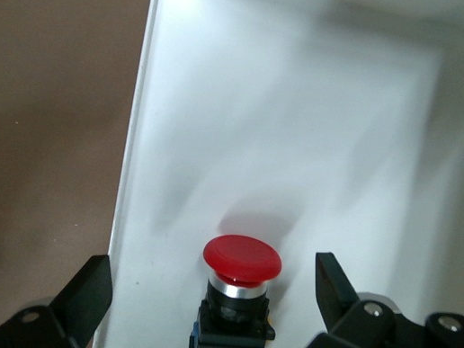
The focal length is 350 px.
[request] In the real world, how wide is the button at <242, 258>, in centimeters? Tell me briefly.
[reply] Width-wise, the button at <242, 258> comes in at 2.6 cm.
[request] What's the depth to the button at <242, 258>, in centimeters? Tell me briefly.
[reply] Measured from the camera, the button at <242, 258> is 16.9 cm away.
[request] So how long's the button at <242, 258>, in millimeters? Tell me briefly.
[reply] Tip to tip, the button at <242, 258> measures about 39 mm.
